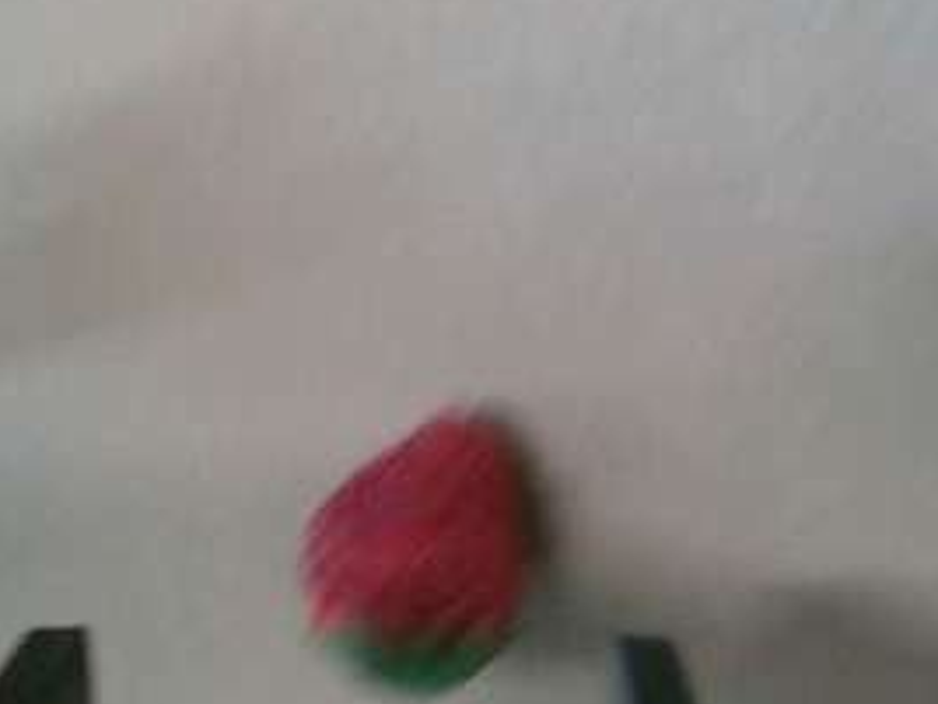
Query: Estimate the strawberry located at x=418, y=548's real width, not how big it looks in the image. In centimeters, please. A rough figure will do. Digits only.
Result: 4
